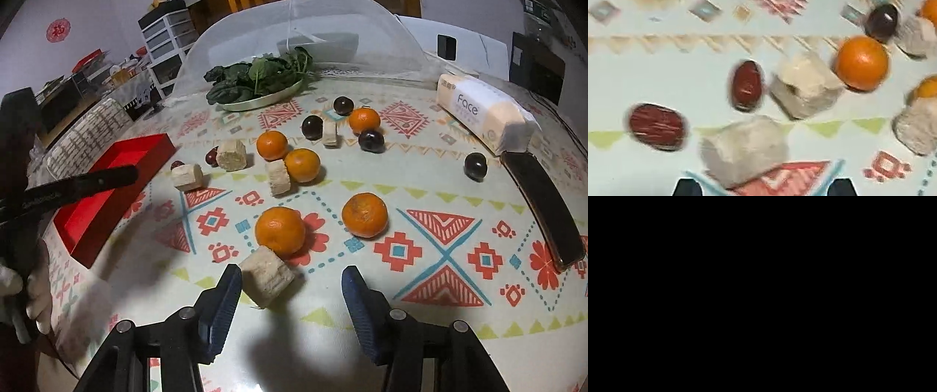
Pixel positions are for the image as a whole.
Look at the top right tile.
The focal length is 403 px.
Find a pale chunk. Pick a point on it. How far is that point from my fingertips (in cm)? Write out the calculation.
Where the fingertips would meet: at (765, 190), depth ≈ 13.1 cm
Pale chunk: at (745, 149), depth ≈ 17.8 cm
Ahead = object depth - fingertip depth = 17.8 - 13.1 = 4.7 cm
Right of the fingertips ≈ -0.9 cm
Down from the fingertips ≈ -0.6 cm
Distance = √(ahead² + right² + down²) = √(4.7² + (-0.9)² + (-0.6)²) = 4.8 cm
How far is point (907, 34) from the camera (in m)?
0.286
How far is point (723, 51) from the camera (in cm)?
25.4
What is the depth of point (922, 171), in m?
0.225
